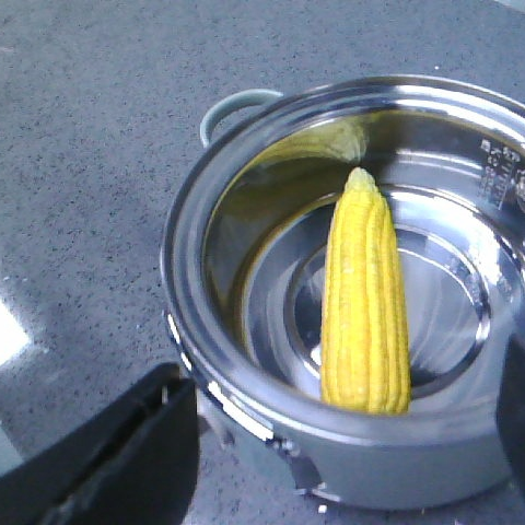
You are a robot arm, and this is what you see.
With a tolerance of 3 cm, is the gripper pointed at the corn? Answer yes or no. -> No.
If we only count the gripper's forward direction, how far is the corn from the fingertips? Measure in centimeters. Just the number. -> 17.4
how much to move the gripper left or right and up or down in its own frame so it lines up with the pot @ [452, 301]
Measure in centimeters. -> right by 7.5, down by 8.7
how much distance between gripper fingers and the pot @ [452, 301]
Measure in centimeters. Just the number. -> 25.5
